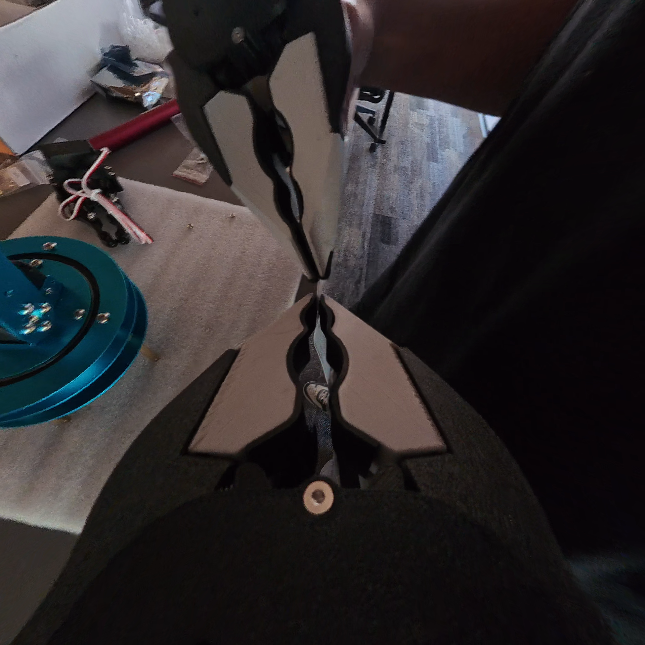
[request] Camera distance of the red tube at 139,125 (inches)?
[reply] 13.4 in
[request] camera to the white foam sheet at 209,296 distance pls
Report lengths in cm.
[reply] 25.8 cm
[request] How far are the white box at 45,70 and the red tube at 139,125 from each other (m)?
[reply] 0.107 m
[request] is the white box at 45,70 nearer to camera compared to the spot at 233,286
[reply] No
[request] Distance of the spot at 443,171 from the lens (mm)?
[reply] 2233 mm
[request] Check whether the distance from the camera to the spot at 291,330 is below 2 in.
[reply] No
